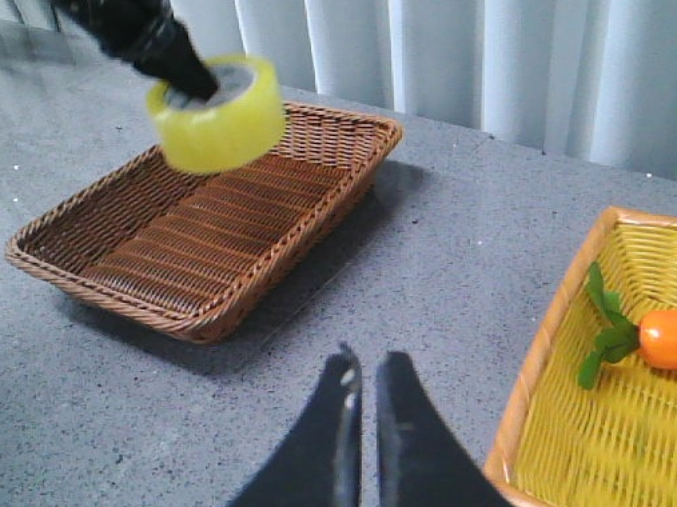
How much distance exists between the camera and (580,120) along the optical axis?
2.327ft

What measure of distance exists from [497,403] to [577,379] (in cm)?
6.0

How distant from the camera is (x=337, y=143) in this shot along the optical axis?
714 mm

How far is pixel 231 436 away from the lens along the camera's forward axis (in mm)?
474

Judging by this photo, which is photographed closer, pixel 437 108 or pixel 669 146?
pixel 669 146

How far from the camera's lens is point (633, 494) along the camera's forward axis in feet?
1.275

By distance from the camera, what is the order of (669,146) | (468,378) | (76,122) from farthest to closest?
1. (76,122)
2. (669,146)
3. (468,378)

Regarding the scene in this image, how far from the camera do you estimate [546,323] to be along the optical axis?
426 mm

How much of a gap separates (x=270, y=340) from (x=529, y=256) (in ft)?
0.796

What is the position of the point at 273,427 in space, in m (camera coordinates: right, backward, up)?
(-0.046, -0.475, -0.124)

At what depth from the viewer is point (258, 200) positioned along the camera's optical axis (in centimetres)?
69.1

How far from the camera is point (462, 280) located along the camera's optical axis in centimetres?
57.2

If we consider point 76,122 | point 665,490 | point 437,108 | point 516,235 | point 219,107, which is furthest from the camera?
point 76,122

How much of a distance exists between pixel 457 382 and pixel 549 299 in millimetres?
118

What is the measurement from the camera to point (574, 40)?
67.0 centimetres

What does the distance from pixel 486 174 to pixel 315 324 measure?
0.911 ft

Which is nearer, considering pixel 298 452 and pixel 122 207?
pixel 298 452

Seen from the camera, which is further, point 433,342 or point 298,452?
point 433,342

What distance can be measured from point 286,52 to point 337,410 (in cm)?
91.8

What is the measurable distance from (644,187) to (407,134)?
27.7cm

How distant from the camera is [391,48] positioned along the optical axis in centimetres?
80.3

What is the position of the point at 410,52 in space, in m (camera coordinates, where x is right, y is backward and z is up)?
(0.088, -0.784, 0.245)

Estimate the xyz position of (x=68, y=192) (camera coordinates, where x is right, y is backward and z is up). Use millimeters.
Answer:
(-316, -781, 72)
